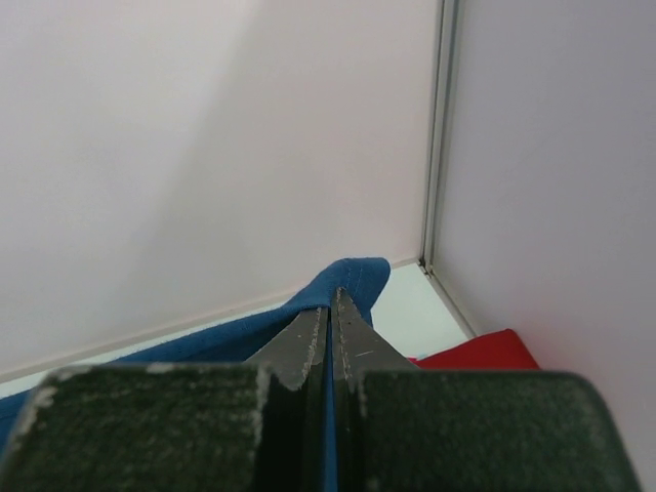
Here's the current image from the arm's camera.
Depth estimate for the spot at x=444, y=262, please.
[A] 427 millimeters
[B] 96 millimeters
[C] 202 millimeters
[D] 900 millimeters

D

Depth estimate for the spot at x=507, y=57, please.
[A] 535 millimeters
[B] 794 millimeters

A

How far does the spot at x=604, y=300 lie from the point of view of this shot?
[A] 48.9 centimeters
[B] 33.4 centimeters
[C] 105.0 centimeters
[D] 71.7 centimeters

A

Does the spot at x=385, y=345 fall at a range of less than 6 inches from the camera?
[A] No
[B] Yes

B

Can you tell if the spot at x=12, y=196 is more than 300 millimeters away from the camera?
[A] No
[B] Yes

B

